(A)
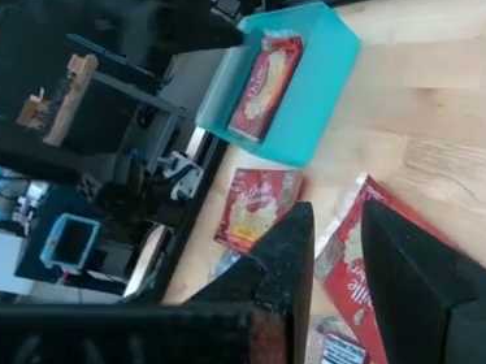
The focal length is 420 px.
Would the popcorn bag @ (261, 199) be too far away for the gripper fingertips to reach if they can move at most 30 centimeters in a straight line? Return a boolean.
true
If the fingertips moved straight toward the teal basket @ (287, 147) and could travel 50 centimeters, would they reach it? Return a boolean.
true
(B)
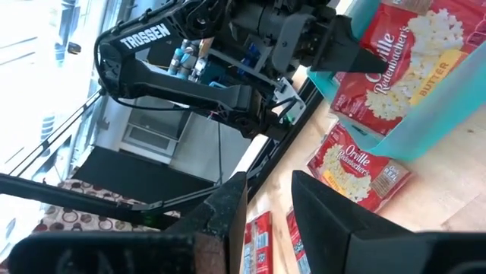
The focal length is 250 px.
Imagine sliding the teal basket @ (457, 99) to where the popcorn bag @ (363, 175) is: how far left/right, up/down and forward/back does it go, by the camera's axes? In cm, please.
4.4 left, 8.6 down, 9.4 forward
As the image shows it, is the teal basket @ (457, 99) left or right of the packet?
right
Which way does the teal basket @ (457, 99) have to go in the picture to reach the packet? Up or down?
down
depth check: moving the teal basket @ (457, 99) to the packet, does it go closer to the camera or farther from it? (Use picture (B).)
farther
